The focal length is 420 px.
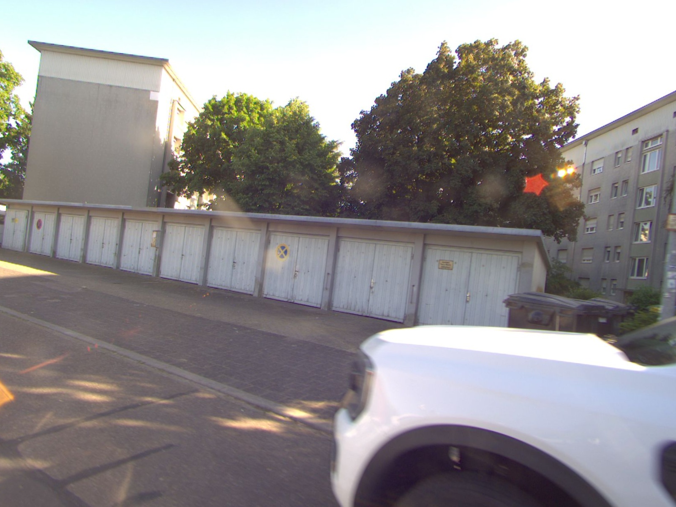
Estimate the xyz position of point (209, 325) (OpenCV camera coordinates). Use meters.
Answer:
(-2.64, 1.39, 8.28)

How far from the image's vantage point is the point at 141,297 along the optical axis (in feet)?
36.1

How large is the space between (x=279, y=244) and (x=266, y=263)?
815mm

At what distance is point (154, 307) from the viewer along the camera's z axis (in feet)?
32.0

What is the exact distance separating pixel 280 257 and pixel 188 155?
2513 centimetres

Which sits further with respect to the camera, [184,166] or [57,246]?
[184,166]

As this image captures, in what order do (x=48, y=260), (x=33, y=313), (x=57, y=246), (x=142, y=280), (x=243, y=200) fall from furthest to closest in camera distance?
(x=243, y=200) > (x=57, y=246) > (x=48, y=260) > (x=142, y=280) > (x=33, y=313)

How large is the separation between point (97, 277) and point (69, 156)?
25.4m

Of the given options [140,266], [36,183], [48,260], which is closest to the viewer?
[140,266]

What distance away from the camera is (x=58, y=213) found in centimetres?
2153

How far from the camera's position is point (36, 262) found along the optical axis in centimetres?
1841

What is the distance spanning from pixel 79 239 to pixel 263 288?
12.2 m

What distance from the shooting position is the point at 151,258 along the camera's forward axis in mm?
17827

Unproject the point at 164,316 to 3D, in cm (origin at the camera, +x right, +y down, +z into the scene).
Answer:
(-372, 130, 871)

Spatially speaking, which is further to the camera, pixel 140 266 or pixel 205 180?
pixel 205 180

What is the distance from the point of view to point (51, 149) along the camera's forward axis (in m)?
35.0

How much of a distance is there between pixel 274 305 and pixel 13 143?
168 ft

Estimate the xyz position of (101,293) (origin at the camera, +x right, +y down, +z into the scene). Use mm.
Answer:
(-6403, 1023, 10913)

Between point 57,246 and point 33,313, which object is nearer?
point 33,313

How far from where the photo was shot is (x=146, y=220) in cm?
1799

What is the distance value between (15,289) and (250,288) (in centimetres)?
694

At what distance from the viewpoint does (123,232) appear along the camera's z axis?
18818 millimetres

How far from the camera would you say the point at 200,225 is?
647 inches
